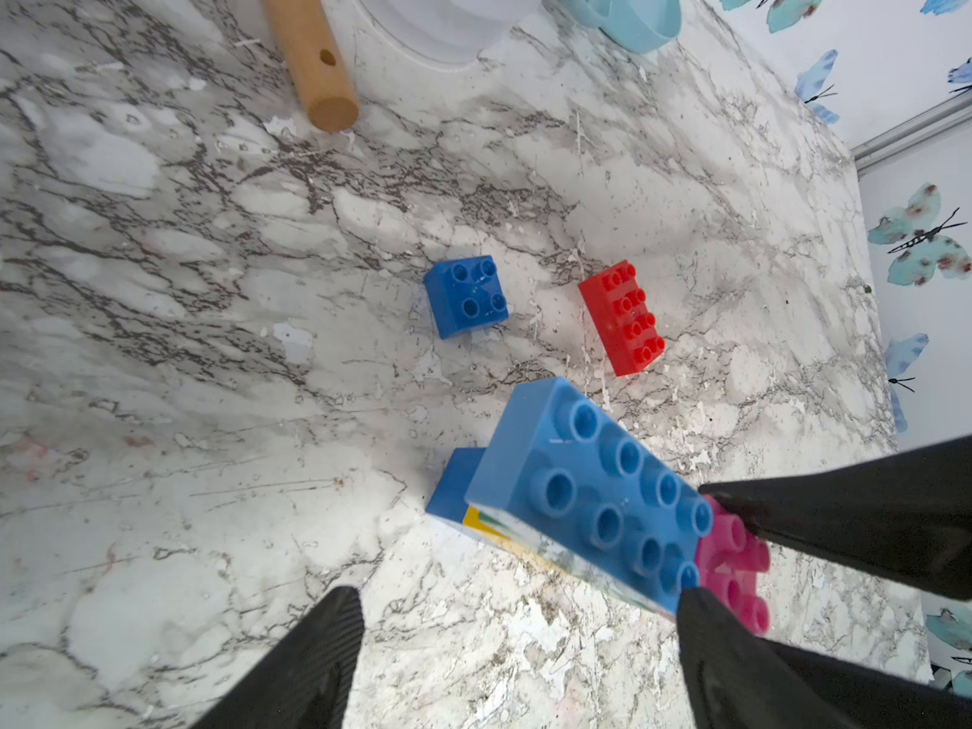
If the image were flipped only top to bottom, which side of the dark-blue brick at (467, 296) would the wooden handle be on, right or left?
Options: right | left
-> left
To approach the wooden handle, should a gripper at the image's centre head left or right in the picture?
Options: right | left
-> left
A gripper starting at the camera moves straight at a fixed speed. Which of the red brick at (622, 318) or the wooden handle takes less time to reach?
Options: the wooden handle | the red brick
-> the wooden handle
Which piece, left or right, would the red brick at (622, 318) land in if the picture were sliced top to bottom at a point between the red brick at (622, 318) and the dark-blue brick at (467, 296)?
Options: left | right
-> right
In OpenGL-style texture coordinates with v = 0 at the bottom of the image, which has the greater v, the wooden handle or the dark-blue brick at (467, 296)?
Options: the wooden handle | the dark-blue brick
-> the wooden handle
